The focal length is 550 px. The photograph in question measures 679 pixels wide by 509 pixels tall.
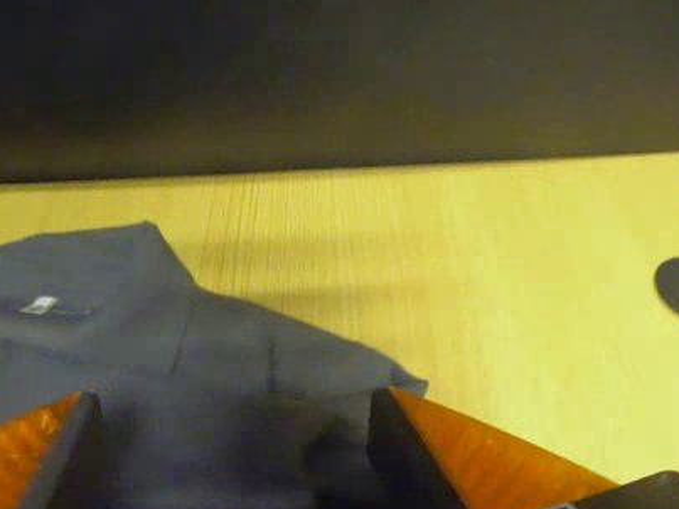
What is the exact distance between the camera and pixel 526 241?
13.01 inches

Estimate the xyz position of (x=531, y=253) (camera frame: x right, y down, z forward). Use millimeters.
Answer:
(121, 3, 324)

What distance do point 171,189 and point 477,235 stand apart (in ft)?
0.699

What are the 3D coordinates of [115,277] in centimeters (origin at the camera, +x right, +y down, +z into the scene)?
(-12.9, 1.8, 29.4)

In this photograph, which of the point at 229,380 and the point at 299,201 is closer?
the point at 229,380

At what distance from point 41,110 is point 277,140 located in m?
0.150

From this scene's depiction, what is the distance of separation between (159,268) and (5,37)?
6.73 inches

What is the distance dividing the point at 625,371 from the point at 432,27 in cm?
23.0

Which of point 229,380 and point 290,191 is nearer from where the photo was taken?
point 229,380

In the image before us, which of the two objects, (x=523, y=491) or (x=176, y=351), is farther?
(x=176, y=351)

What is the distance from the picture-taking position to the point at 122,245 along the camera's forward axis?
0.306 m

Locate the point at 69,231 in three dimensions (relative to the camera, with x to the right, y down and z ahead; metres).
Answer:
(-0.186, -0.014, 0.342)

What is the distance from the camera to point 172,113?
0.295 meters

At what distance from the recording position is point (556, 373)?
0.267m

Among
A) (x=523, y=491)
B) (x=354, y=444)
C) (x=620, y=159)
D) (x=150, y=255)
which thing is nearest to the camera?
(x=523, y=491)

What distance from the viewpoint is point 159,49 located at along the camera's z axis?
0.801 ft

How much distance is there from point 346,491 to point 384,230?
186mm

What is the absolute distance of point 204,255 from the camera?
329mm

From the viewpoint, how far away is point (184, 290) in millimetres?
294

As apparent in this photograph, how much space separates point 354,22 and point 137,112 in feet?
0.467

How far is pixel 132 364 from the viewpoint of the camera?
0.257m

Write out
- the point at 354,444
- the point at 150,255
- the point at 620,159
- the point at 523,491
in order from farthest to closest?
the point at 620,159 > the point at 150,255 > the point at 354,444 > the point at 523,491

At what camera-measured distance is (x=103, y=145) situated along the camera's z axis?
32.0 cm
